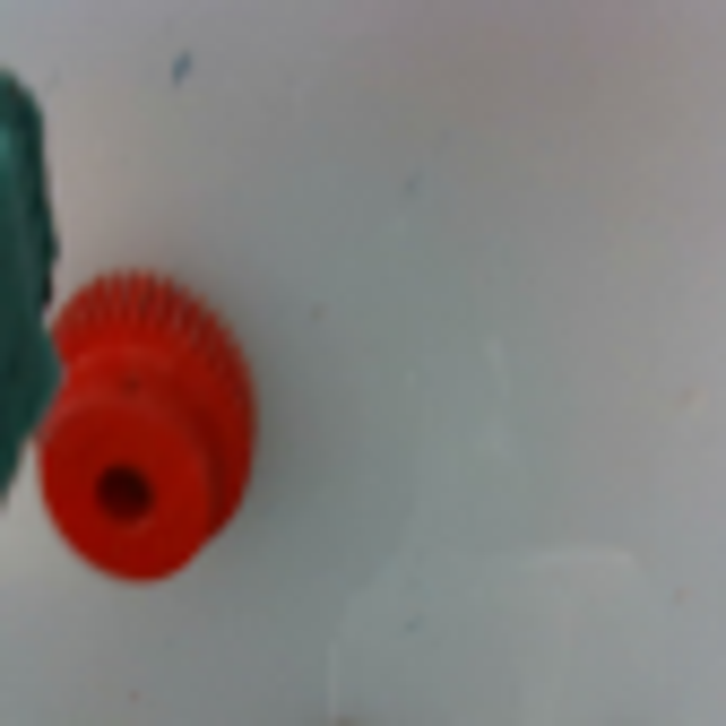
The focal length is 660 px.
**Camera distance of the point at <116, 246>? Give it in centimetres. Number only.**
28.9

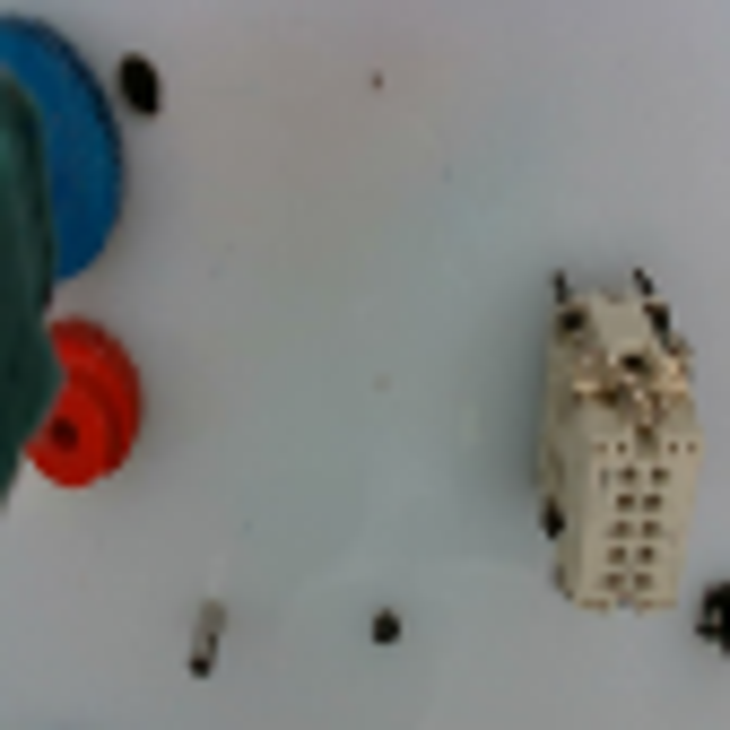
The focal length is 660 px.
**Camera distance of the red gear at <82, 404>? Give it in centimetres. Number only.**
32.3

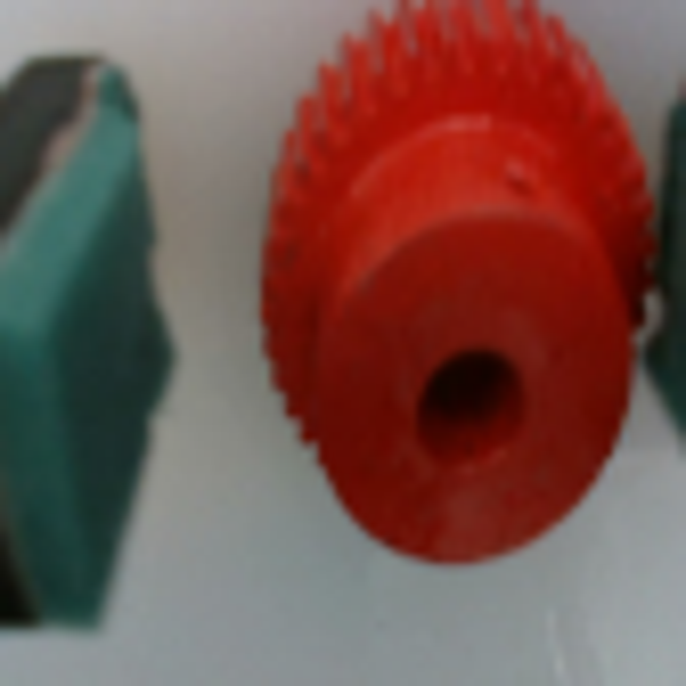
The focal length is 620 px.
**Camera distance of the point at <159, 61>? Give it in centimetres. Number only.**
22.8

